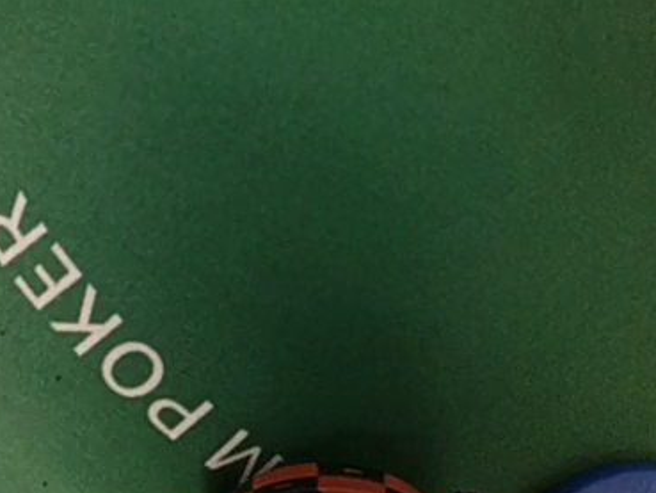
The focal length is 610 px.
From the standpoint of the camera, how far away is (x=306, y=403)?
0.096m

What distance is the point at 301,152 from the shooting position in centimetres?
8.5

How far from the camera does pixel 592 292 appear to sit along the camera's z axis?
0.093 m

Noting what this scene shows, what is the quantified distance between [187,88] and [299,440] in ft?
0.191

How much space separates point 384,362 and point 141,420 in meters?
0.041

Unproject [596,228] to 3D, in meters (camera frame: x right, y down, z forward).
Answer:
(0.042, -0.003, 0.090)

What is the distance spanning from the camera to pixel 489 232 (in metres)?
0.089

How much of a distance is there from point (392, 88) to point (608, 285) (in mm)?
48

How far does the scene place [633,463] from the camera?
103 millimetres

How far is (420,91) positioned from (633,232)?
4.2 cm

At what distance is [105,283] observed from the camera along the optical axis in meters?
0.089

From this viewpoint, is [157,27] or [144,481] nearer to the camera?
[157,27]

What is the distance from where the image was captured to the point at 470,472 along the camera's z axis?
0.101m

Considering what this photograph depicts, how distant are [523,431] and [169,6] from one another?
88 mm

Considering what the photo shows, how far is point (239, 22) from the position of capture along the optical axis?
79 millimetres

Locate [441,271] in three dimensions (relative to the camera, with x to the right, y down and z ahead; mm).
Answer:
(17, 4, 91)

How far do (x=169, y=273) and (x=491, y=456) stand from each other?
6.3 centimetres

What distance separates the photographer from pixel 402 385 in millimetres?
96

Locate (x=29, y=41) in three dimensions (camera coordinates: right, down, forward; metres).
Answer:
(-0.043, -0.029, 0.078)
